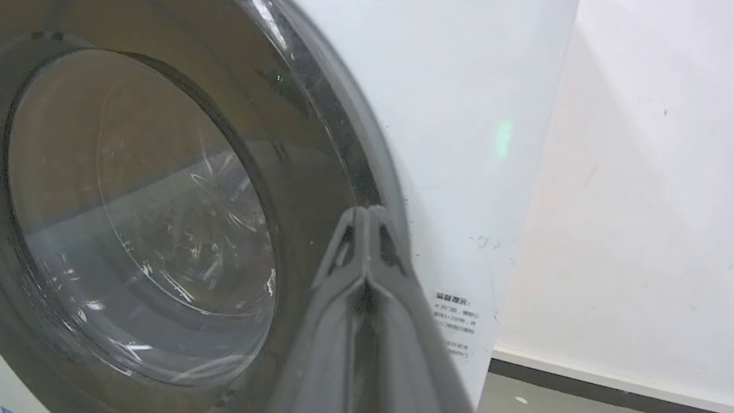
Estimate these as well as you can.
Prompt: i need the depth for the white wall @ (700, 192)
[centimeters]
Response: 65.4 centimeters

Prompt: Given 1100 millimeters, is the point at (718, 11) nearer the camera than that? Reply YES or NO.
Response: YES

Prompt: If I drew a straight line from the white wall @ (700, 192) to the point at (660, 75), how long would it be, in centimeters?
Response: 22.2 centimeters

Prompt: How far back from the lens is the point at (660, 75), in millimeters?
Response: 611 millimeters

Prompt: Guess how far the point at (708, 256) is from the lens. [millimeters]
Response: 686 millimeters

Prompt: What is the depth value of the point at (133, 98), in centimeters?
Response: 31.6 centimeters

